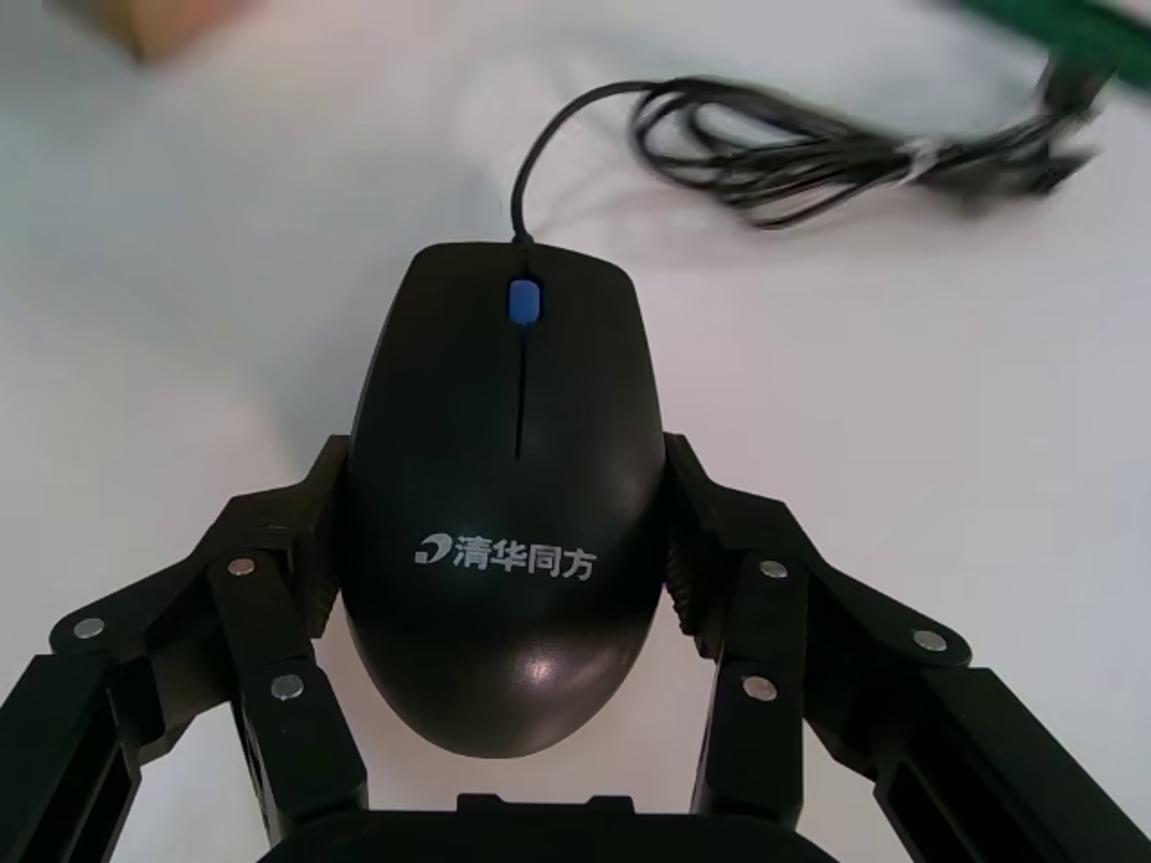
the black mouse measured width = 5 centimeters.
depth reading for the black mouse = 12 centimeters.
